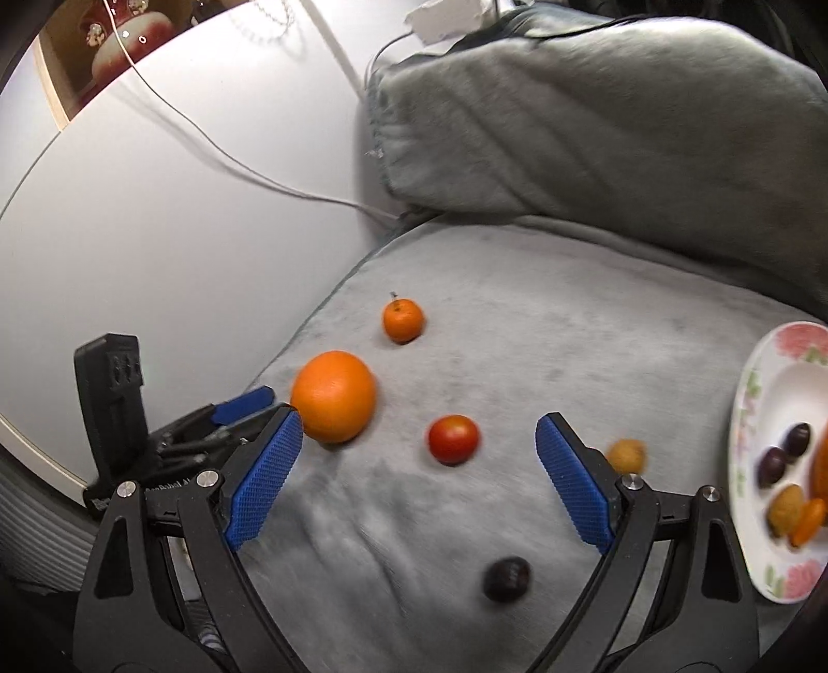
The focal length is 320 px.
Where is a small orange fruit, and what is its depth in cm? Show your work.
Pixel: (335, 389)
Edges: (315, 357), (355, 436)
Size in the image = sqrt((355 - 315)^2 + (436 - 357)^2) = 89 px
True size: about 6.5 cm
Depth = focal length * true size / size in the image = 320 * 6.5 / 89 = 23.4 cm
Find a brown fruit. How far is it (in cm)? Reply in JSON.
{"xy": [627, 454], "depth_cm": 13.0}
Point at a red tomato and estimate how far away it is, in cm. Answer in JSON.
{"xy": [453, 438], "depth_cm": 18.3}
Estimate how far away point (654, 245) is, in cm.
22.1
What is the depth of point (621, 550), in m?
0.044
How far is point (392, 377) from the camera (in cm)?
26.2
